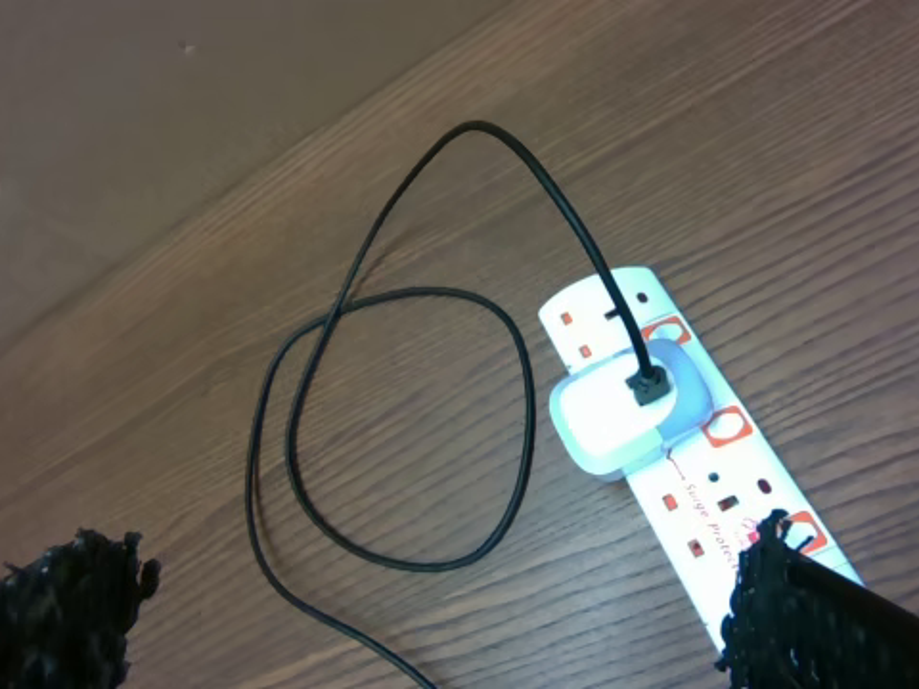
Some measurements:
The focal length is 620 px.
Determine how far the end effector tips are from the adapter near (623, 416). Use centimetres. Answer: Roughly 20.2 cm
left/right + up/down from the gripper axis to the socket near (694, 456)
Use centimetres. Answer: Right 11.8 cm, down 9.9 cm
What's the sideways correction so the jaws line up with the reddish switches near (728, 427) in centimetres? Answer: Right 13.5 cm
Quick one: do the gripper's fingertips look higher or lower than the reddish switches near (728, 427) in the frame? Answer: Lower
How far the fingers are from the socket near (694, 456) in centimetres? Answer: Roughly 23.1 cm
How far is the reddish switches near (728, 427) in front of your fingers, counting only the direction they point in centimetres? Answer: Roughly 17.8 cm
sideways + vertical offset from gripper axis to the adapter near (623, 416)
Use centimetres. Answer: Right 8.1 cm, down 7.6 cm
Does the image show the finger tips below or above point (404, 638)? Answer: Above
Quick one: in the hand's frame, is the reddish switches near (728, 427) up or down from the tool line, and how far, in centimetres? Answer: Down 8.7 cm
